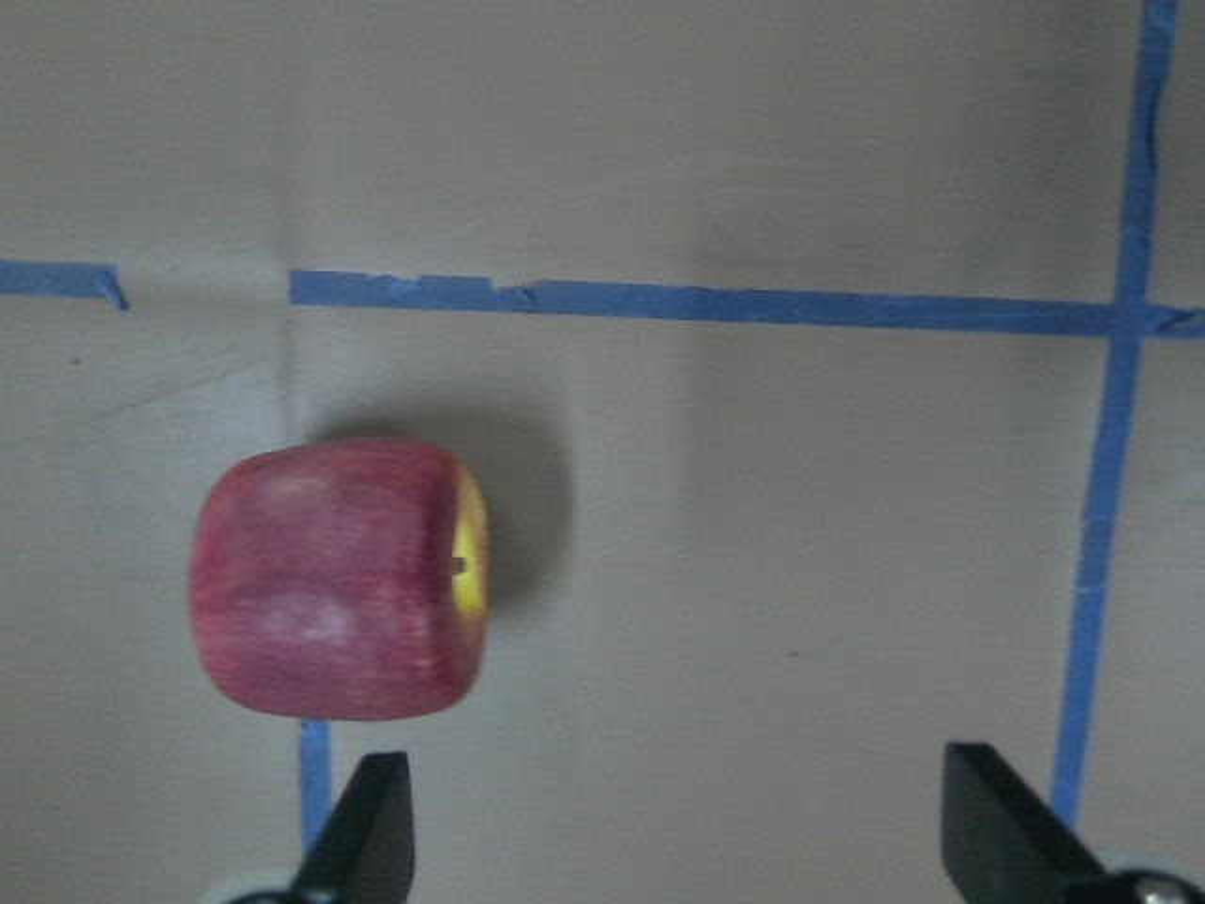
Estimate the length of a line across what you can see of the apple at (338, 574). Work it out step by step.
True size ≈ 6.9 cm
Edges: (338, 441), (338, 718)
Size in pixels = 718 − 441 = 277 px
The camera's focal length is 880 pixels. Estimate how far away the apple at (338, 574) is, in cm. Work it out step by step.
Depth = focal length × true size ÷ size in pixels = 880 × 6.9 ÷ 277 = 21.9 cm
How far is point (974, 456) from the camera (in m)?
0.267
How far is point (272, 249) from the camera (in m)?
0.256
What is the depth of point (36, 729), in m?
0.283
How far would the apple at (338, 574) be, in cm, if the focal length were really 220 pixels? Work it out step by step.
Depth = focal length × true size ÷ size in pixels = 220 × 6.9 ÷ 277 = 5.5 cm
